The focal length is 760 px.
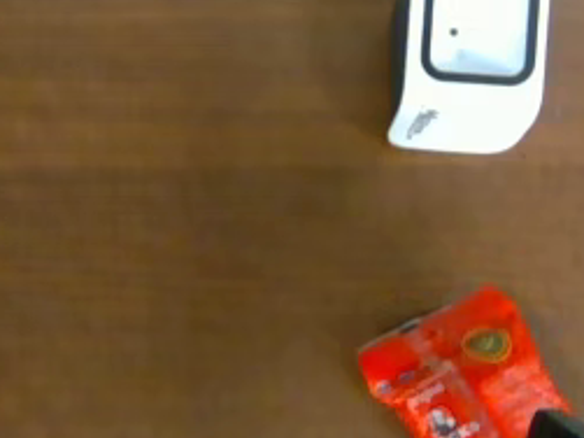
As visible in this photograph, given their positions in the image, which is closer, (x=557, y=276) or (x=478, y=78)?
(x=478, y=78)

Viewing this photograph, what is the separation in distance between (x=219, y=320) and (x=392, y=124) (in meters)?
0.18

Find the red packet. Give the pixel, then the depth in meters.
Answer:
(468, 411), 0.482 meters

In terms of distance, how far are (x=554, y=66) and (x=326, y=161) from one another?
0.20 meters

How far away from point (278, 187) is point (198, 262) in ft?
0.26

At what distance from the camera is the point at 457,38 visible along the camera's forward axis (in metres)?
0.52

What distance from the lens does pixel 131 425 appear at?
0.48m

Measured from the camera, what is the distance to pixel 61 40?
554mm

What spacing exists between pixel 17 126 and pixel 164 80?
114mm

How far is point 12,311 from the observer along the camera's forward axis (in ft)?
1.61

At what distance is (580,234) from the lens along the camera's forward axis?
57.3 centimetres

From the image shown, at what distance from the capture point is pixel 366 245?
54.5 centimetres

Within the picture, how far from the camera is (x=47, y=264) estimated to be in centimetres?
50.3

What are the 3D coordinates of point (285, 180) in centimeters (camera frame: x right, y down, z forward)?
(-0.7, -2.8, 55.0)

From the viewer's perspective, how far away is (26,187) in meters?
0.52

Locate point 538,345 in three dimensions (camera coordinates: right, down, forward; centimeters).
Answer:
(16.1, 8.4, 54.4)

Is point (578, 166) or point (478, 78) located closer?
point (478, 78)

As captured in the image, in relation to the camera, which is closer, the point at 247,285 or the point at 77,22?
the point at 247,285
